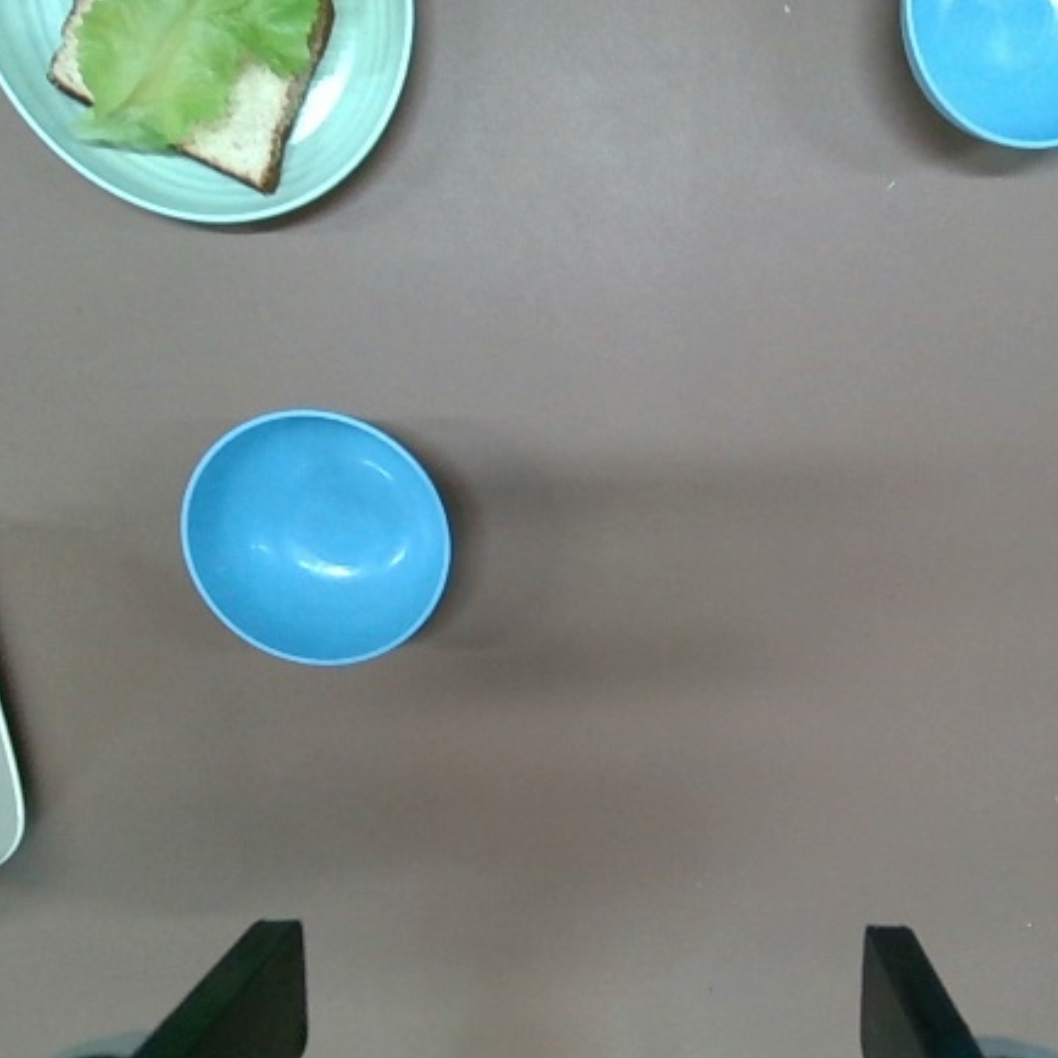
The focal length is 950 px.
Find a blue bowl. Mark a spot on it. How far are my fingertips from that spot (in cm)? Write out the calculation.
Where the fingertips would meet: at (589, 945), depth ≈ 16.4 cm
Blue bowl: at (313, 522), depth ≈ 52.4 cm
Forward = object depth - fingertip depth = 52.4 - 16.4 = 36.0 cm
Right of the fingertips ≈ -17.6 cm
Down from the fingertips ≈ -9.9 cm
Distance = √(forward² + right² + down²) = √(36.0² + (-17.6)² + (-9.9)²) = 41.3 cm
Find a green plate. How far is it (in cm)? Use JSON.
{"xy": [357, 88], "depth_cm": 46.4}
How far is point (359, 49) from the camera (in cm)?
46.0
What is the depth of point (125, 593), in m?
0.541
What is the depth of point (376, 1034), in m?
0.649
